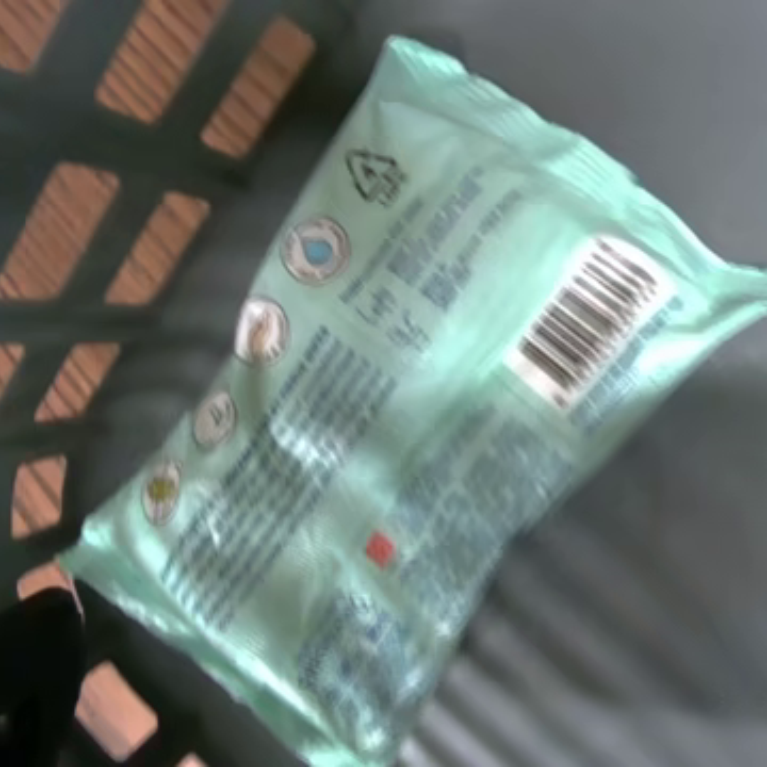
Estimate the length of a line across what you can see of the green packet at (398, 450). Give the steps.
Actual span ≈ 12.6 cm
Edge pixels: (236, 695), (600, 149)
Apparent span = √((600 − 236)² + (695 − 149)²) = 656 px
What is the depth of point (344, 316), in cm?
12.5
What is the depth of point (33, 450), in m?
0.15
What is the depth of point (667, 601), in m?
0.14
